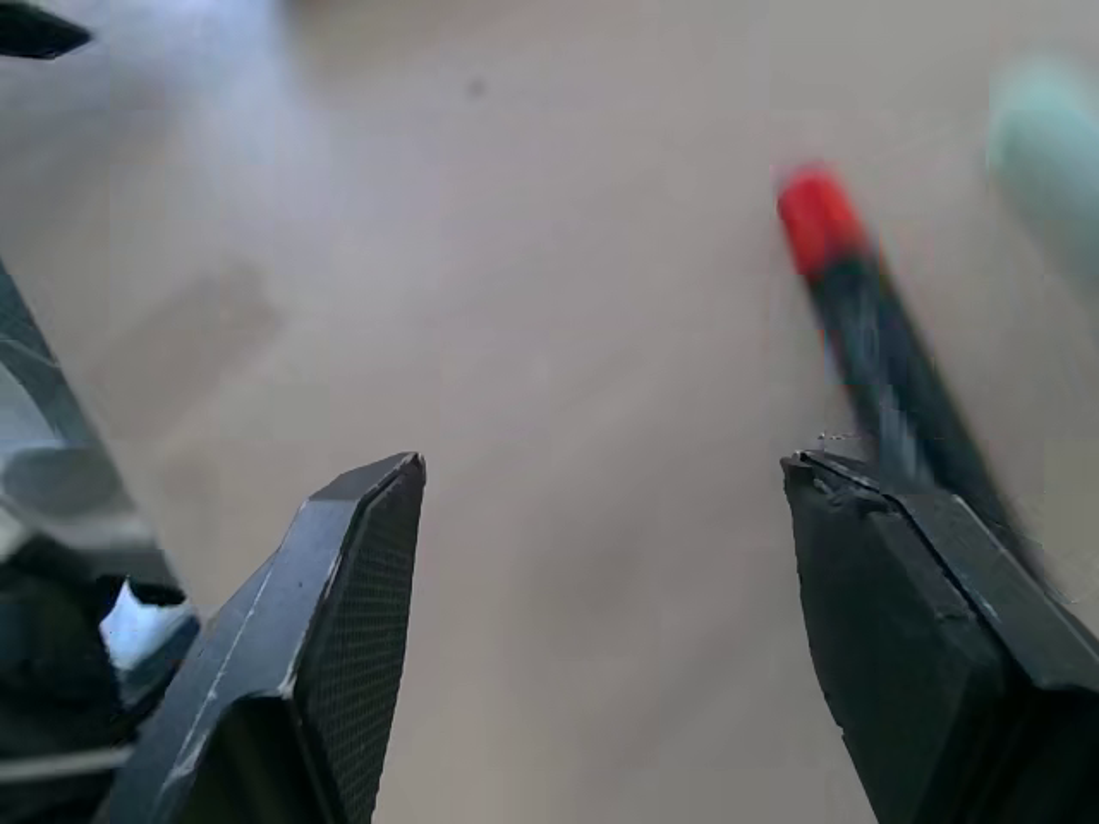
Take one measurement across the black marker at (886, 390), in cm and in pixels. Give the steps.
True span ≈ 2.3 cm
Edges: (852, 408), (935, 366)
Span in pixels = √((935 − 852)² + (408 − 366)²) = 93 px
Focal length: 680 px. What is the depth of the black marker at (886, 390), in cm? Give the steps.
Distance from the camera = focal length × true span / span in pixels = 680 × 2.3 / 93 = 16.8 cm
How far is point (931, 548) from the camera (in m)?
0.067
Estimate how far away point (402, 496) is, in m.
0.090
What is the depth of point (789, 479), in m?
0.101
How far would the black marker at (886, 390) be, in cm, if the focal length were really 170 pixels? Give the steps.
Distance from the camera = focal length × true span / span in pixels = 170 × 2.3 / 93 = 4.2 cm
